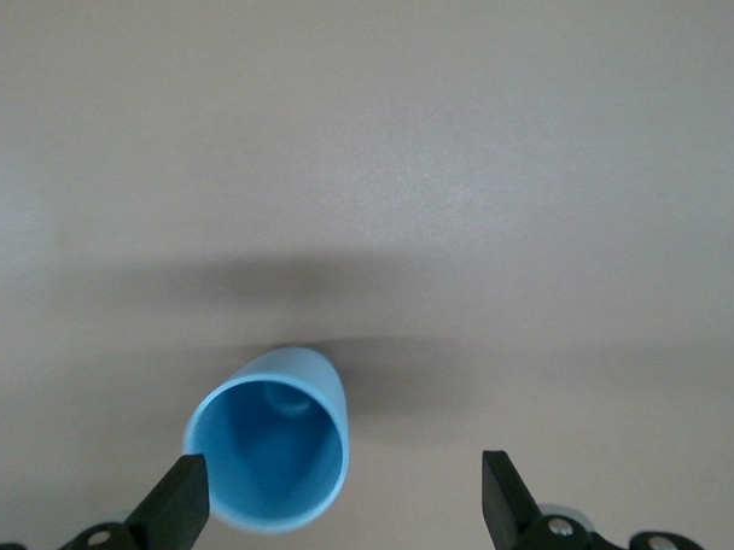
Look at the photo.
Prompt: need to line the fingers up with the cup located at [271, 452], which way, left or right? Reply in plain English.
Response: To grasp the cup located at [271, 452], the jaws have to slide left.

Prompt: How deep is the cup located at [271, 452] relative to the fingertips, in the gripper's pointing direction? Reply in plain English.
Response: Along where the gripper points, the separation between its tips and the cup located at [271, 452] is 10.7 cm.

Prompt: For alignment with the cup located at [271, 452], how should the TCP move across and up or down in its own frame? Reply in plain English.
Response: The in-plane displacement from the gripper axis to the cup located at [271, 452] amounts to 5.0 cm to the left and 4.9 cm down.

